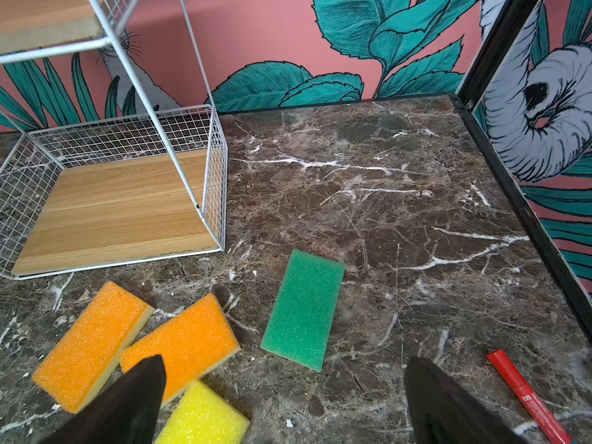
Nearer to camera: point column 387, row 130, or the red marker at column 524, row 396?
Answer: The red marker at column 524, row 396 is closer.
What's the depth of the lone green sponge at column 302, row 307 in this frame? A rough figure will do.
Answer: It's roughly 284 millimeters from the lens.
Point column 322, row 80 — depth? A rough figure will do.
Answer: Approximately 510 millimeters.
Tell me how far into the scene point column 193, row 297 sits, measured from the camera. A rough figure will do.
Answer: Maybe 314 millimeters.
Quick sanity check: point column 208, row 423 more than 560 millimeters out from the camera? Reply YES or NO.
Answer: NO
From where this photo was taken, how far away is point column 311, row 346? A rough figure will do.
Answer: Depth: 263 millimeters.
